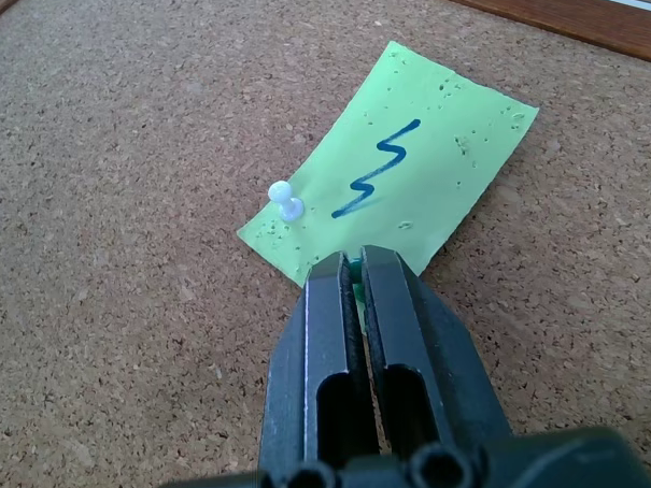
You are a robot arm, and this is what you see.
<question>Please report the distance between the lens and the white-headed pushpin seen at x=284, y=201. Use a full sentence.</question>
<answer>The estimated depth of the white-headed pushpin seen at x=284, y=201 from the camera is 12.7 centimetres.</answer>
<question>What depth would a depth sensor at the camera report for the point at x=518, y=195? Use a full sentence.</question>
<answer>Looking through the camera, the point at x=518, y=195 is about 12.7 centimetres away.</answer>
<question>Which is nearer to the camera, would you say: the blue squiggle seen at x=400, y=155 or the point at x=443, y=349? Use a full sentence.</question>
<answer>When the blue squiggle seen at x=400, y=155 and the point at x=443, y=349 are compared by distance to the camera, the closer is the point at x=443, y=349.</answer>
<question>How much distance separates the camera from the point at x=536, y=15? Answer in a sentence.</question>
<answer>The camera's distance to the point at x=536, y=15 comes out to 15.3 centimetres.</answer>
<question>How much distance separates the camera from the point at x=209, y=264? Use a full sentence.</question>
<answer>The point at x=209, y=264 has a depth from the camera of 13.1 centimetres.</answer>
<question>From where this photo was taken, how far away is the point at x=229, y=9? Use a full sentence.</question>
<answer>Measured from the camera, the point at x=229, y=9 is 18.6 centimetres away.</answer>
